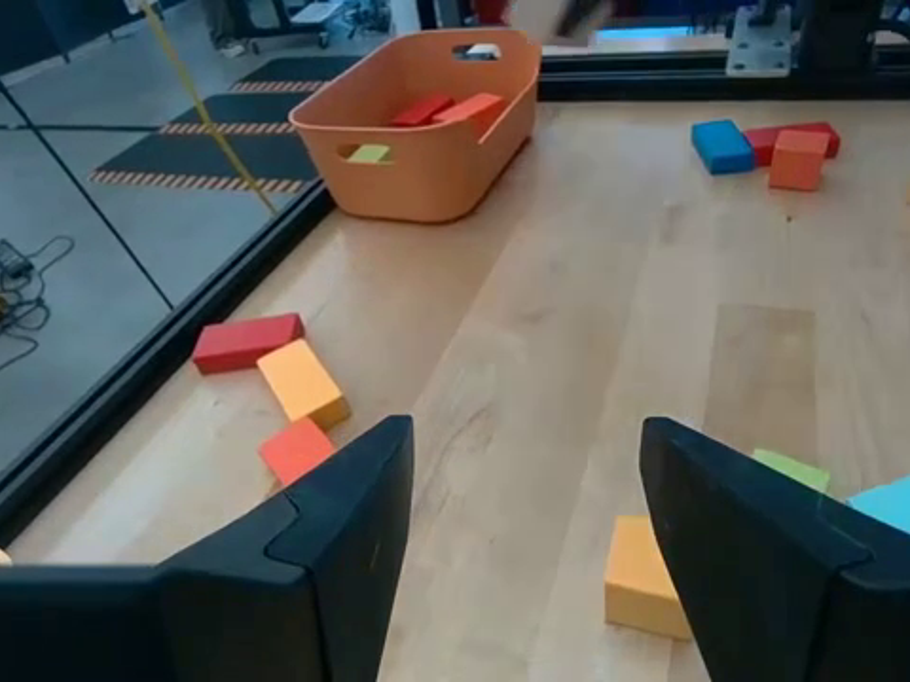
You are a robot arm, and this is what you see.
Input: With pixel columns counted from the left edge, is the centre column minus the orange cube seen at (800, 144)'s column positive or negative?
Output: negative
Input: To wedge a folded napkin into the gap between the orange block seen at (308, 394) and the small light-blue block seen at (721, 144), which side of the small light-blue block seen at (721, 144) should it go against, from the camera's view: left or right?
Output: left
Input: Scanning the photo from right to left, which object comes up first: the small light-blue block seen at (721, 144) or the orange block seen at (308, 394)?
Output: the small light-blue block
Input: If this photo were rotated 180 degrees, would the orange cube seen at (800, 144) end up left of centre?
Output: yes
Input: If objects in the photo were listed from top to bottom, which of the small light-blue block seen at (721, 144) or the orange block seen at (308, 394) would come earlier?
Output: the small light-blue block
